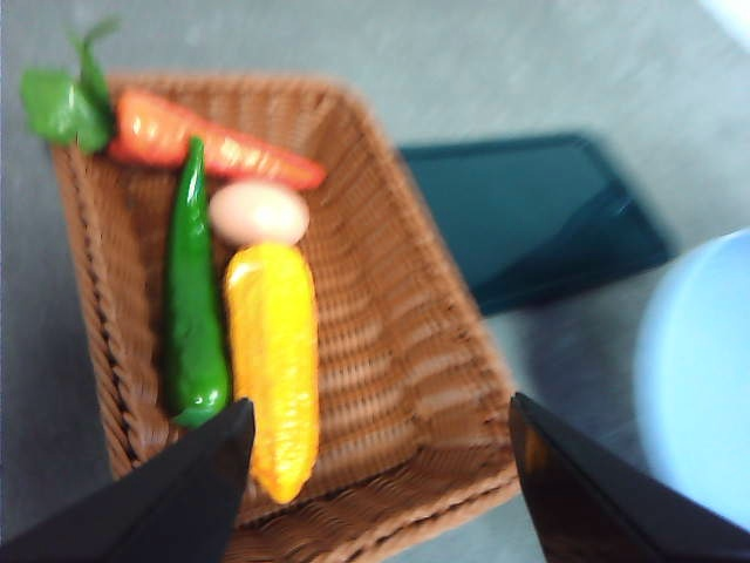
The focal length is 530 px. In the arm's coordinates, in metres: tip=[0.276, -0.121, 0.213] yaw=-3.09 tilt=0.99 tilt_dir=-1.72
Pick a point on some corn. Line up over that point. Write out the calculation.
Corn: pixel (275, 363)
Where the gripper would land: (287, 533)
Gap right in the picture: about -0.016 m
Gap up in the picture: about 0.076 m
Picture right, in the arm's axes = (cos(yaw), sin(yaw)) = (cos(-3.09), sin(-3.09)) = (-0.999, -0.052)
Picture up, in the arm's axes = (-sin(yaw), cos(yaw)) = (0.052, -0.999)
Move = gap right * picture right + gap up * picture up = -0.016 * (-0.999, -0.052) + 0.076 * (0.052, -0.999) = (0.020, -0.075) m
New position = tip + move = (0.276, -0.121) + (0.020, -0.075) = (0.296, -0.196) m
Distance to move = sqrt(0.020^2 + (-0.075)^2) = 0.078 m
Lined up to begin with (within 0.02 m)? 0.078 >= 0.02, so no
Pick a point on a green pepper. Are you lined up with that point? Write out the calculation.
Green pepper: pixel (193, 318)
Where the gripper would land: (287, 533)
Gap right in the picture: about -0.061 m
Gap up in the picture: about 0.101 m
Picture right, in the arm's axes = (cos(yaw), sin(yaw)) = (cos(-3.09), sin(-3.09)) = (-0.999, -0.052)
Picture up, in the arm's axes = (-sin(yaw), cos(yaw)) = (0.052, -0.999)
Move = gap right * picture right + gap up * picture up = -0.061 * (-0.999, -0.052) + 0.101 * (0.052, -0.999) = (0.066, -0.098) m
New position = tip + move = (0.276, -0.121) + (0.066, -0.098) = (0.342, -0.219) m
Distance to move = sqrt(0.066^2 + (-0.098)^2) = 0.118 m
Lined up (within 0.02 m)? 0.118 >= 0.02, so no
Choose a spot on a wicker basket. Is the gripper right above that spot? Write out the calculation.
Wicker basket: pixel (413, 388)
Where the gripper would land: (287, 533)
Gap right in the picture: about 0.074 m
Gap up in the picture: about 0.089 m
Picture right, in the arm's axes = (cos(yaw), sin(yaw)) = (cos(-3.09), sin(-3.09)) = (-0.999, -0.052)
Picture up, in the arm's axes = (-sin(yaw), cos(yaw)) = (0.052, -0.999)
Move = gap right * picture right + gap up * picture up = 0.074 * (-0.999, -0.052) + 0.089 * (0.052, -0.999) = (-0.069, -0.093) m
New position = tip + move = (0.276, -0.121) + (-0.069, -0.093) = (0.207, -0.214) m
Distance to move = sqrt((-0.069)^2 + (-0.093)^2) = 0.116 m
Lined up (within 0.02 m)? 0.116 >= 0.02, so no
